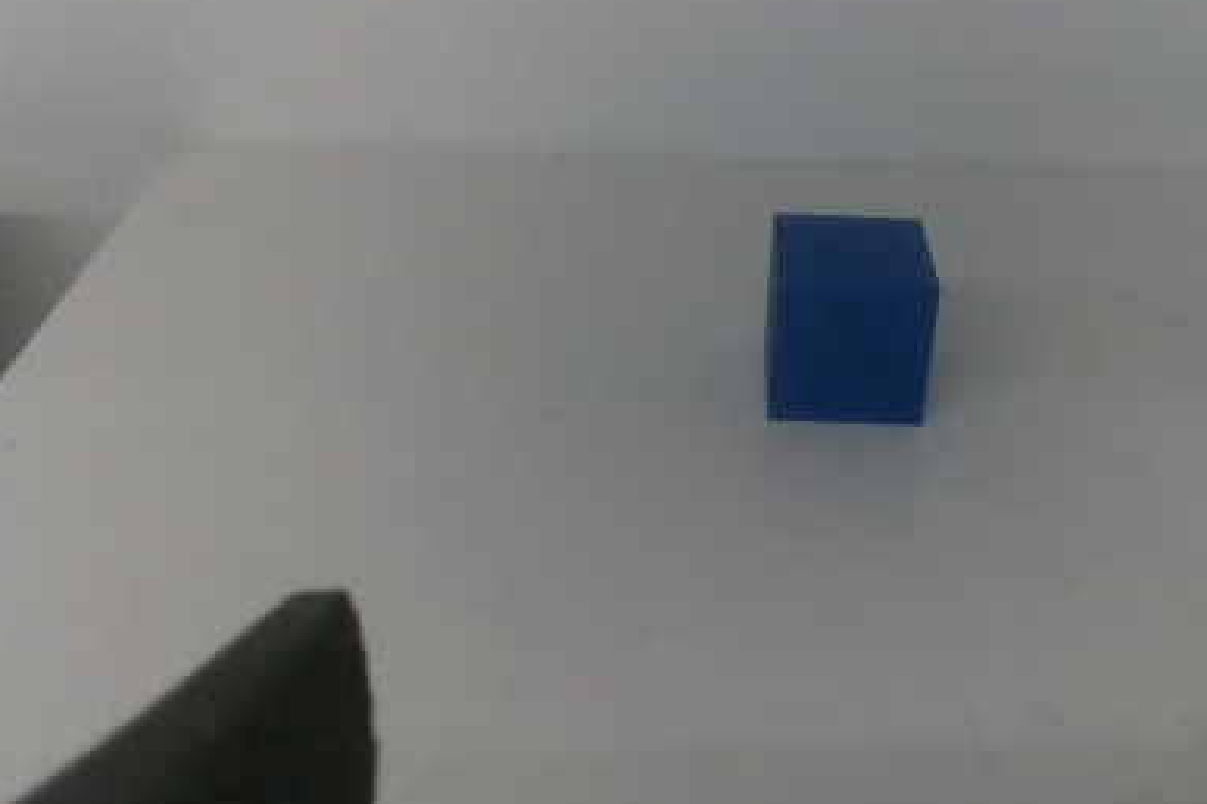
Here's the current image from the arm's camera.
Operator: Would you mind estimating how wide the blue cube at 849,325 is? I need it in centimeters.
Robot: The real-world width of the blue cube at 849,325 is close to 5.2 centimeters.
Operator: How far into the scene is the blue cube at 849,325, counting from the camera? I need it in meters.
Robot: The blue cube at 849,325 appears at a camera distance of 0.441 meters.
